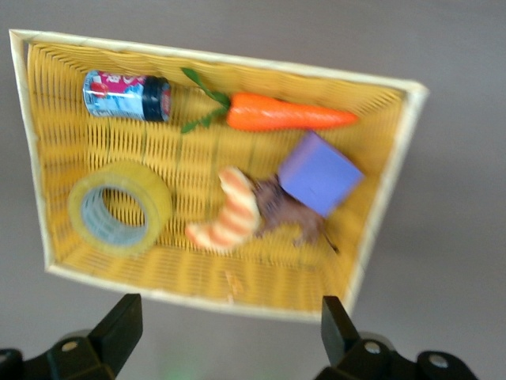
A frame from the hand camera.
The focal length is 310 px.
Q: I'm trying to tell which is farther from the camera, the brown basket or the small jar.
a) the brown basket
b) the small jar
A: a) the brown basket
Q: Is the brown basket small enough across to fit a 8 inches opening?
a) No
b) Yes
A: a) No
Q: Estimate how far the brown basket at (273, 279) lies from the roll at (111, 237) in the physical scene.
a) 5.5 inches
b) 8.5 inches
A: b) 8.5 inches
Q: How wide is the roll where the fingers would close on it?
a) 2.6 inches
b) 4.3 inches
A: b) 4.3 inches
